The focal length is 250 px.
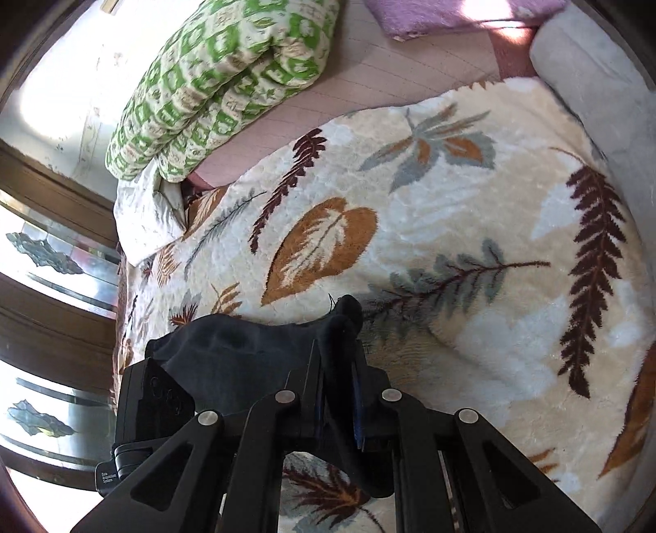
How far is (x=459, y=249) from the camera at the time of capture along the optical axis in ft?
0.62

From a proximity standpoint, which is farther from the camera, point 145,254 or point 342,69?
point 145,254

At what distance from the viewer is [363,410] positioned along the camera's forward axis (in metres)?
0.07

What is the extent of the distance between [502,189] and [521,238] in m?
0.05

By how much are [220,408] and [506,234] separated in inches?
13.89

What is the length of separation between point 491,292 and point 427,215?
9.3 centimetres

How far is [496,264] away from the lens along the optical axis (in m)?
0.17

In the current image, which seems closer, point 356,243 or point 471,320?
point 471,320

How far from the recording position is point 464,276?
180 millimetres

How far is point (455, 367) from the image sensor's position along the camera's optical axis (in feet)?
0.54

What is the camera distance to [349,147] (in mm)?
314

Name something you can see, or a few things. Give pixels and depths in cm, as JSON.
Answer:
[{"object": "blanket", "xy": [451, 246], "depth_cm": 19.4}, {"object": "pants", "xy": [246, 357], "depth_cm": 26.9}, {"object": "pink sheet", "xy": [369, 90], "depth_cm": 28.2}, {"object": "green patterned quilt roll", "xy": [222, 82], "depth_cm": 20.7}]

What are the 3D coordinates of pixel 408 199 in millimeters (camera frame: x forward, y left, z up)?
(235, -74, 83)

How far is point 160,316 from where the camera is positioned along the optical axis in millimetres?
479

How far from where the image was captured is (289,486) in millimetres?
198

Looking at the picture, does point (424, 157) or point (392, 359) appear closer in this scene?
point (392, 359)

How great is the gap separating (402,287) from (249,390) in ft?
0.64

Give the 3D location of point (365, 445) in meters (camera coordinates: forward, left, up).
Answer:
(0.065, -0.009, -0.050)
